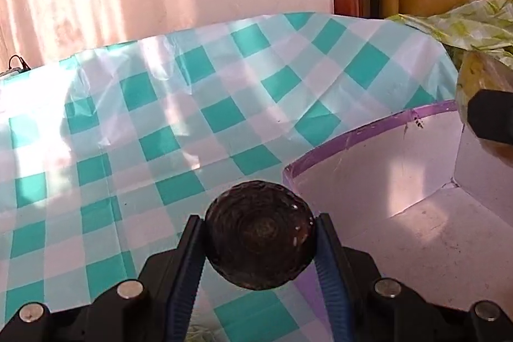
> is the dark round fruit @ <260, 227> over 2 cm wide
Answer yes or no.
Yes
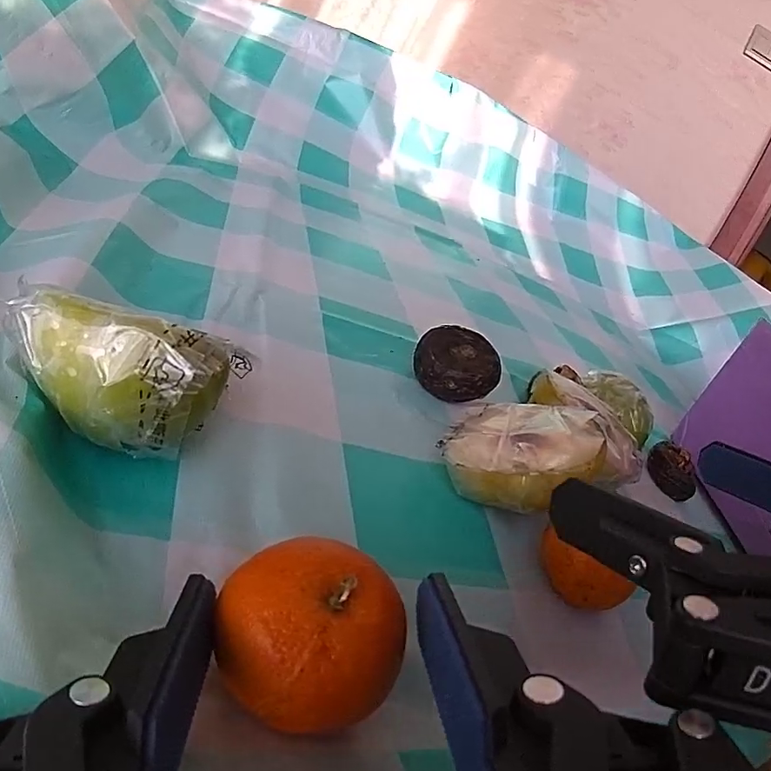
> is the orange @ <309, 617> over 1.9 cm wide
Answer yes or no.
Yes
